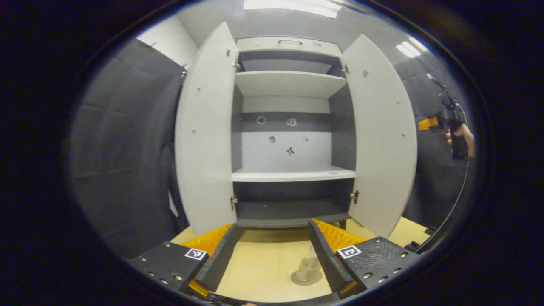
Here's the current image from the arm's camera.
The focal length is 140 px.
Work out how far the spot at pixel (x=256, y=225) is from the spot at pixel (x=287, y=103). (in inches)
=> Around 27.5 inches.
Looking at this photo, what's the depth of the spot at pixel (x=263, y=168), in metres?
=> Around 0.747 metres.
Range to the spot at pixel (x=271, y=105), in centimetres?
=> Around 71.6 centimetres.
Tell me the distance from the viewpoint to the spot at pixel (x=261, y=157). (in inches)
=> Around 29.3 inches.
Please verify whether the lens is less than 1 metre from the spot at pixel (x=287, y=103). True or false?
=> True.
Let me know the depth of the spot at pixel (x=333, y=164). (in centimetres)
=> Around 69.9 centimetres.
